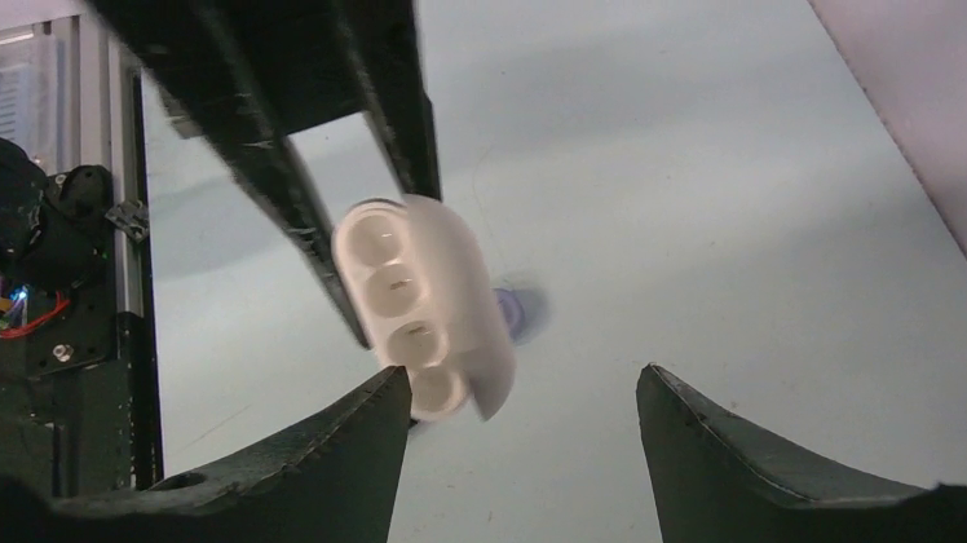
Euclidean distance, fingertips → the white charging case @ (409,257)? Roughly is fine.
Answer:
about 4 cm
